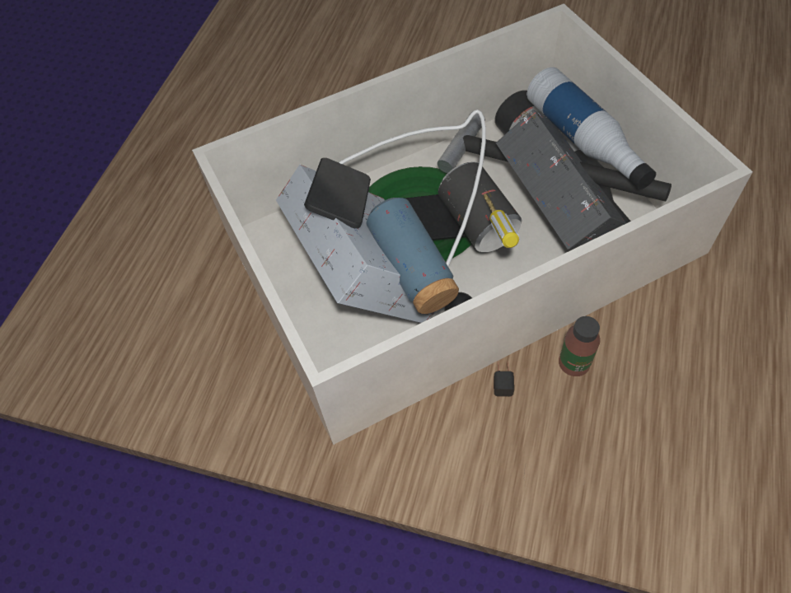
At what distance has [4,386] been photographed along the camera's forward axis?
3.107 ft

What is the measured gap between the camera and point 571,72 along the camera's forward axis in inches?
43.26

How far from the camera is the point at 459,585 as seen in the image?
1.404 meters

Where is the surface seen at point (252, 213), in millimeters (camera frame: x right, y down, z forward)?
(-219, -127, 1063)

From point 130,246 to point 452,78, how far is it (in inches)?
21.85

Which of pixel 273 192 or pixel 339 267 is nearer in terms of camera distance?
pixel 339 267

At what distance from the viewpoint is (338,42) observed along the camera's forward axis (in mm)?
1305

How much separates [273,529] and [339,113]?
0.923 meters

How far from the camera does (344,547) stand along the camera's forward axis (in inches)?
57.35

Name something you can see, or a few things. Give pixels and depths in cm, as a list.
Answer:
- charger (503,382): 88.2 cm

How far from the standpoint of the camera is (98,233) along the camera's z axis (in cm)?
108.5

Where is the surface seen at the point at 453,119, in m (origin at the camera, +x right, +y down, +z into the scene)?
(0.094, -0.286, 1.120)

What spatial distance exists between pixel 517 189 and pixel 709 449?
466mm

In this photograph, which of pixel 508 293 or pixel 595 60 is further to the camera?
pixel 595 60

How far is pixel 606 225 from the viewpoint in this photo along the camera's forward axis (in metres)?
0.917

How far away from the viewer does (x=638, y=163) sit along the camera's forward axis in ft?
2.979

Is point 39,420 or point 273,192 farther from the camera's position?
point 273,192

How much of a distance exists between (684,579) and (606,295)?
1.177 feet
